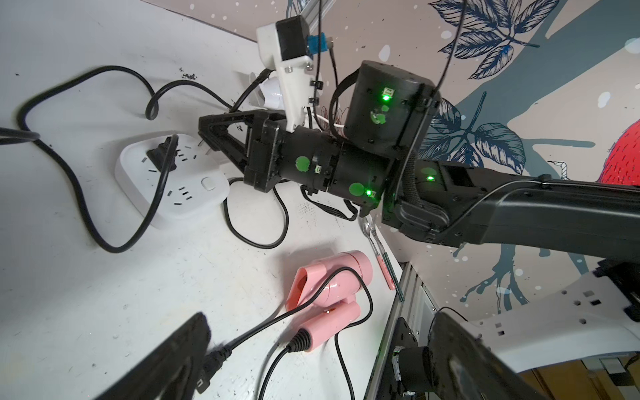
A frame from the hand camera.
> For this image, determine the depth of the surface at x=320, y=182.
About 229 millimeters
> How far apart, point to point, are the surface at x=432, y=28 and the surface at x=386, y=248?
About 507 millimeters
> What is the depth value of the surface at x=164, y=354?
About 72 millimeters
> Based on this photo, what's the distance between the surface at x=539, y=157 and the surface at x=164, y=354?
About 653 millimeters
> please estimate depth for the surface at x=432, y=28
About 502 millimeters
